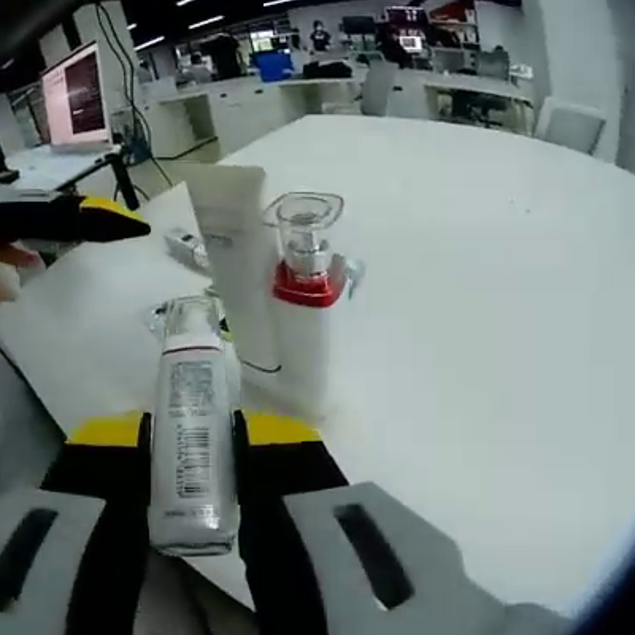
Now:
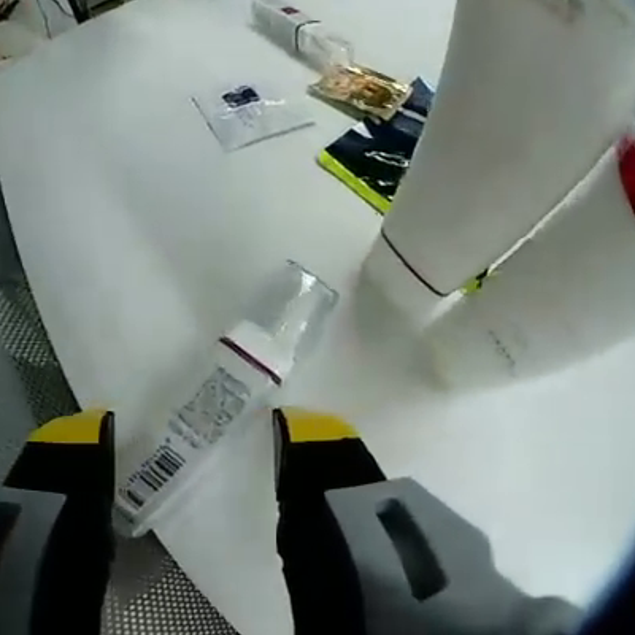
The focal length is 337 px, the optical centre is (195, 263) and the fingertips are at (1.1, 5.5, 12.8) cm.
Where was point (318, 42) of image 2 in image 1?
[205, 258]
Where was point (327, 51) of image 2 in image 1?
[211, 262]
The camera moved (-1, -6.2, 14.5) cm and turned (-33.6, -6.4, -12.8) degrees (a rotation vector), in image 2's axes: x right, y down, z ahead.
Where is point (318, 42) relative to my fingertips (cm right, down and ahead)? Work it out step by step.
In image 1: (205, 258)
Lens distortion: too large to triangulate
Estimated depth ~ 20.6 cm
Right of the camera ~ 9.5 cm
Down from the camera ~ -17.2 cm
Offset = (right, down, depth) - fingertips = (9.5, -17.2, 20.6) - (1.1, 5.5, 12.8) = (8.4, -22.7, 7.8) cm
Between the fingers? no
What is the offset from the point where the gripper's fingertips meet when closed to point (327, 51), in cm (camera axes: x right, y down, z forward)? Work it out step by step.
In image 1: (211, 262)
Lens distortion: too large to triangulate
Estimated depth ~ 20.5 cm
Right of the camera ~ 10.1 cm
Down from the camera ~ -16.2 cm
Offset = (right, down, depth) - fingertips = (10.1, -16.2, 20.5) - (1.1, 5.5, 12.8) = (9.0, -21.7, 7.7) cm
Between the fingers? no
